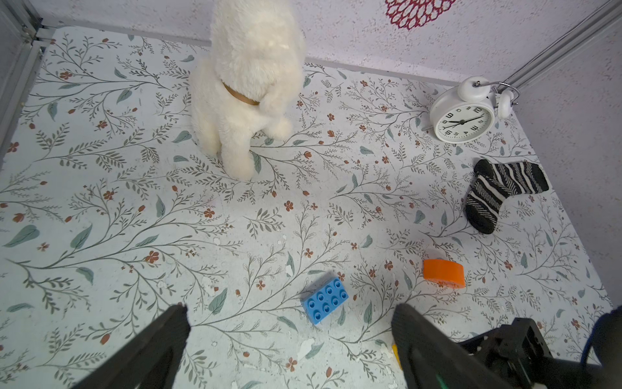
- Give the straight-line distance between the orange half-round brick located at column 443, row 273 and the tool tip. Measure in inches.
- Around 14.5 inches to the orange half-round brick located at column 443, row 273.
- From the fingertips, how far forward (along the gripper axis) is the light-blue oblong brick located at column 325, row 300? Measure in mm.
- Around 152 millimeters forward.
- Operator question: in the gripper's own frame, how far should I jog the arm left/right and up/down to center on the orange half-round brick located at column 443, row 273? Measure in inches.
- The sideways and vertical offset from the gripper's axis to the orange half-round brick located at column 443, row 273 is 9.7 inches right and 7.3 inches down.
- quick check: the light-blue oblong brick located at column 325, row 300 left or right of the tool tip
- Right for the light-blue oblong brick located at column 325, row 300.
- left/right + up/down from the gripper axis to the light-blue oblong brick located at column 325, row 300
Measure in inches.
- The sideways and vertical offset from the gripper's axis to the light-blue oblong brick located at column 325, row 300 is 1.7 inches right and 7.2 inches down.
